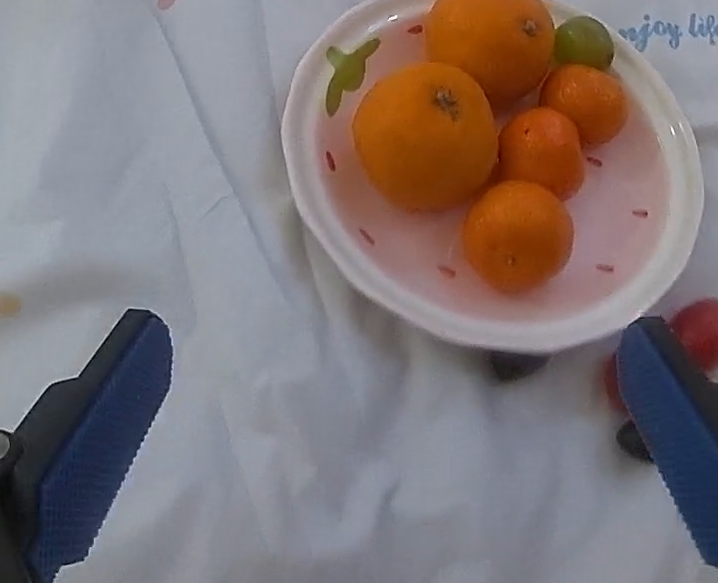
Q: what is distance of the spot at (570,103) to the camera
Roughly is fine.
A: 26 centimeters
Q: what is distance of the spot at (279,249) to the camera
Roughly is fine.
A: 24 centimeters
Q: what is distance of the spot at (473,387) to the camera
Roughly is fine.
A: 24 centimeters
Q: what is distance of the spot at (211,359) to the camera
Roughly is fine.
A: 23 centimeters
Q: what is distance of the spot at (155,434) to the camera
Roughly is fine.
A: 21 centimeters
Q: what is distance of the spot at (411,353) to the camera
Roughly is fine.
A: 25 centimeters
